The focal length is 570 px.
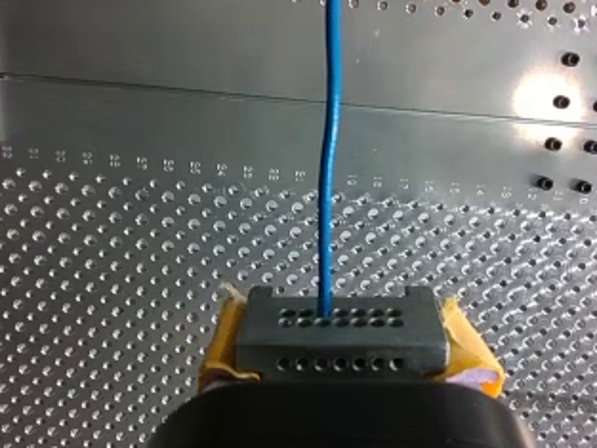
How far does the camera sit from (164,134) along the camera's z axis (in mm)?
437

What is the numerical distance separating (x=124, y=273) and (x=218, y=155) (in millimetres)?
125

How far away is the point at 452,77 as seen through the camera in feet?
1.360

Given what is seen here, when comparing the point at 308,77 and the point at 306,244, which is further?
the point at 306,244

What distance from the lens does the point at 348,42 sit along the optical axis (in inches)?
16.21

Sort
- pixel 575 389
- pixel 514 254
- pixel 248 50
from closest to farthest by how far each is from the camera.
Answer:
pixel 248 50
pixel 514 254
pixel 575 389

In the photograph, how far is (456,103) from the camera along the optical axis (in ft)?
1.376

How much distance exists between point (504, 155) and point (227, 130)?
0.209m

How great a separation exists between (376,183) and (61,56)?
0.245m

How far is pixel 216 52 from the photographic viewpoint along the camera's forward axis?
1.372ft

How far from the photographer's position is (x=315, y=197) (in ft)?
1.466

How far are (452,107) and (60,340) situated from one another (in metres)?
0.370

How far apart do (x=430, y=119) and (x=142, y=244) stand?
244 millimetres

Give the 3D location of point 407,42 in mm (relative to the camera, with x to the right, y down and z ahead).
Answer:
(78, -129, 409)

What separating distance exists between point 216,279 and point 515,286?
24.3cm

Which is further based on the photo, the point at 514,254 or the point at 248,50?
the point at 514,254

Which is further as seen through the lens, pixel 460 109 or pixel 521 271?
pixel 521 271

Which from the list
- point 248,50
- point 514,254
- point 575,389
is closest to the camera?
point 248,50

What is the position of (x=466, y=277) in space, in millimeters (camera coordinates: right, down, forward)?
(136, 43, 457)

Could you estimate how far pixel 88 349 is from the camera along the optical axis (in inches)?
19.33

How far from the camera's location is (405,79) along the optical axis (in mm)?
416

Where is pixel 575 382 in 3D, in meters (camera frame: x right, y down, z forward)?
(0.237, 0.136, 0.480)

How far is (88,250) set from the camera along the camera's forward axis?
465 millimetres
